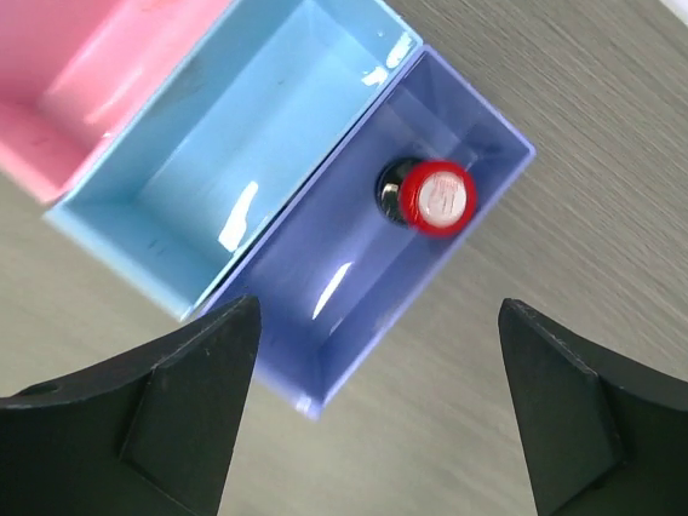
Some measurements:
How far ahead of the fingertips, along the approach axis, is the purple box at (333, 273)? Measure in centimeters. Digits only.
9
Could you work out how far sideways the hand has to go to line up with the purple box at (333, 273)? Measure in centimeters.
left by 3
